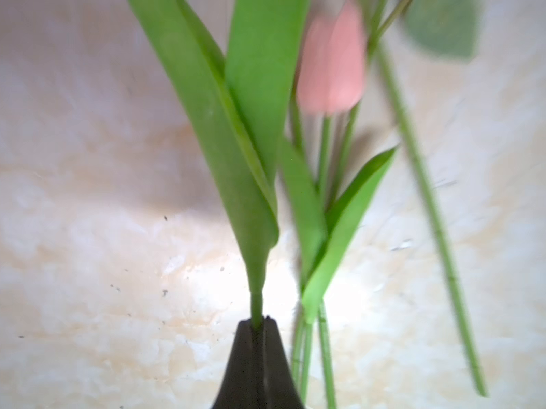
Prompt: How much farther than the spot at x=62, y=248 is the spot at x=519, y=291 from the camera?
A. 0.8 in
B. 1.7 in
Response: B

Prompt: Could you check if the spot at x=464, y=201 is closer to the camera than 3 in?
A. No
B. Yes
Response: A

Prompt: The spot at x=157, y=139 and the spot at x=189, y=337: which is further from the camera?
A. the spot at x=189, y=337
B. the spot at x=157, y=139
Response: A

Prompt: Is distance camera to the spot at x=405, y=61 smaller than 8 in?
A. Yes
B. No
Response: A

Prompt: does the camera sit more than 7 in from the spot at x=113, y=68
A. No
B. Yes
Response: A

